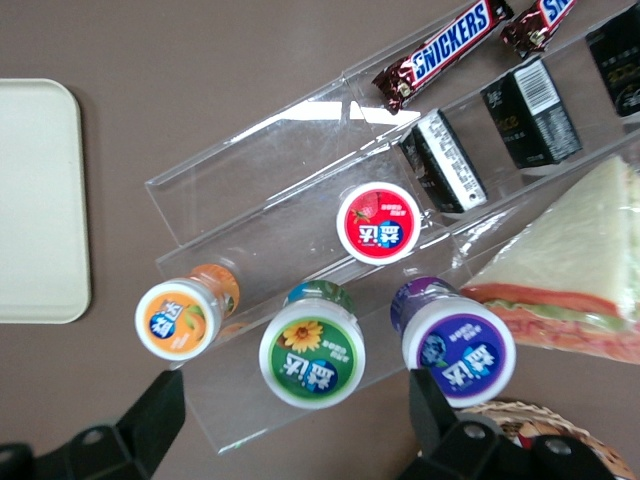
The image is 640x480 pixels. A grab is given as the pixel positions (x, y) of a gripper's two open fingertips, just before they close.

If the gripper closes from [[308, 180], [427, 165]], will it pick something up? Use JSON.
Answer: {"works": false, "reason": "slips"}

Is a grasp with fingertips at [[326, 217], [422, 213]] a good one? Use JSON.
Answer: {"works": true}

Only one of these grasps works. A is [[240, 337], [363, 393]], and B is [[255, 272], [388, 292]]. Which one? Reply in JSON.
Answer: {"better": "A", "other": "slips"}

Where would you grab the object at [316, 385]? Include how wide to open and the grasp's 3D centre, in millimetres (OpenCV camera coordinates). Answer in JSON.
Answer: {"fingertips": [[250, 326], [379, 348]], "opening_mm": 76, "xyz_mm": [-5, 57, 225]}

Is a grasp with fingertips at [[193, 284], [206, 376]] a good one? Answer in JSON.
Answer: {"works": false, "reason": "finger_hits_object"}

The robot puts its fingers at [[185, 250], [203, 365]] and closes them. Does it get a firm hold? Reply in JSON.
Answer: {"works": true}

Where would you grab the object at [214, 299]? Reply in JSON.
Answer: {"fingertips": [[159, 269], [222, 349]]}

